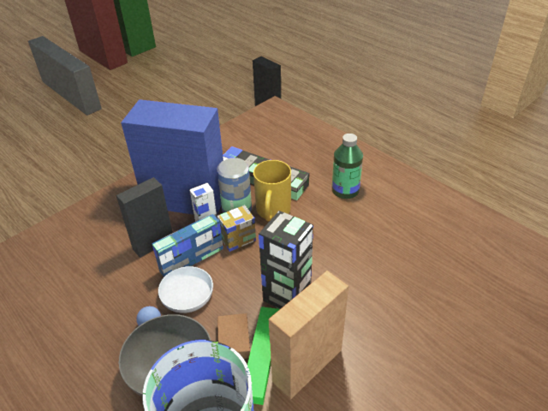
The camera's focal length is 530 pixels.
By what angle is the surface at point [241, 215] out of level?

~0°.

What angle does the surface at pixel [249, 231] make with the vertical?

~0°.

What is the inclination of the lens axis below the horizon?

~43°.

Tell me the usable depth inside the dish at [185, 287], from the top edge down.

~0.7 in.

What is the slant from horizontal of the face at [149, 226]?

~90°.

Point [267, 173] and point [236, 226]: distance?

~6.5 in.

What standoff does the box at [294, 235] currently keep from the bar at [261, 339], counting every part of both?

~0.5 in.

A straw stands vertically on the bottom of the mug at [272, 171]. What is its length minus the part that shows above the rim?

~3.8 in.

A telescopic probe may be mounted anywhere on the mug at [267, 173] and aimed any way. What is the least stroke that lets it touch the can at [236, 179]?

~0.3 in.

